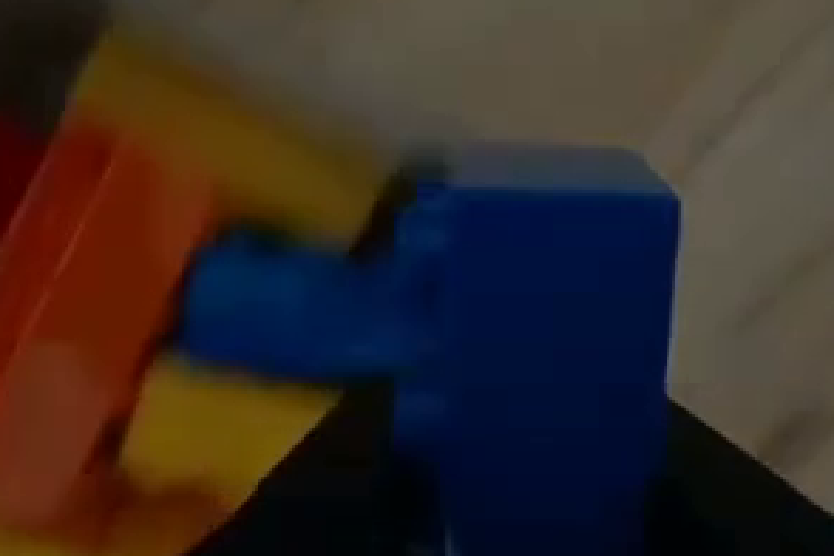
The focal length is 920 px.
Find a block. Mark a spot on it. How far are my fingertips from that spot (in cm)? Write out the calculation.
Where the fingertips would meet: pixel (509, 427), depth ≈ 11.0 cm
Block: pixel (299, 182), depth ≈ 18.2 cm
Ahead = object depth − fingertip depth = 18.2 − 11.0 = 7.2 cm
Right of the fingertips ≈ -3.5 cm
Down from the fingertips ≈ -3.6 cm
Total distance = √(ahead² + right² + down²) = √(7.2² + (-3.5)² + (-3.6)²) = 8.8 cm
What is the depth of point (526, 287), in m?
0.07
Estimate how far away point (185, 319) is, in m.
0.15
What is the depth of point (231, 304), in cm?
15.6
